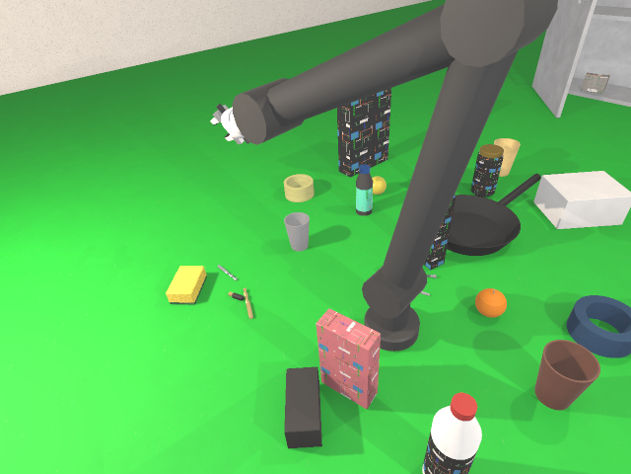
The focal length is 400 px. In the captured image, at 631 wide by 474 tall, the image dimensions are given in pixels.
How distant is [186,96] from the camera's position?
2159 mm

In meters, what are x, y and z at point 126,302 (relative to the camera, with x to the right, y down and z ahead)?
(-0.446, 0.155, 0.940)

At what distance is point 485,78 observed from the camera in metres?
0.432

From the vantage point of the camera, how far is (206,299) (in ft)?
3.054

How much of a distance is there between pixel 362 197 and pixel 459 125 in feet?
2.125

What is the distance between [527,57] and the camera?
2.322 meters

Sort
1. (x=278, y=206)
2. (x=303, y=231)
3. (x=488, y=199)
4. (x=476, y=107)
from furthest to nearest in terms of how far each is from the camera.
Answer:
(x=278, y=206), (x=488, y=199), (x=303, y=231), (x=476, y=107)

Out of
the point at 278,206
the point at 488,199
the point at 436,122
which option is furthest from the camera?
the point at 278,206

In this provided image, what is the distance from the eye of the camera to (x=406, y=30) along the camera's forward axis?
1.494ft

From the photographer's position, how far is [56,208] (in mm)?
1303

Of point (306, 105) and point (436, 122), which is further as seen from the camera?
point (306, 105)

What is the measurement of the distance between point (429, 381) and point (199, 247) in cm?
68.1

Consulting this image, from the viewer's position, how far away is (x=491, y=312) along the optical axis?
80.7cm

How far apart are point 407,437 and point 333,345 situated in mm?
196

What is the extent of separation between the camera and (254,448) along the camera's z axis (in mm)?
653

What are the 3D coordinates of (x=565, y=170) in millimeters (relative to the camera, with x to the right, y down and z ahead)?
(810, -216, 1290)

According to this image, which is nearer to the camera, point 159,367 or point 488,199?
point 159,367

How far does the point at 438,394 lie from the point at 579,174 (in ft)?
2.565

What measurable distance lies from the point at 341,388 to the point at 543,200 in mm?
800

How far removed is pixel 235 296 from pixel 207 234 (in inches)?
11.36

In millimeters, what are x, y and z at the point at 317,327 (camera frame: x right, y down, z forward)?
(4, 146, 642)

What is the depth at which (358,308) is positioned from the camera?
2.884 feet
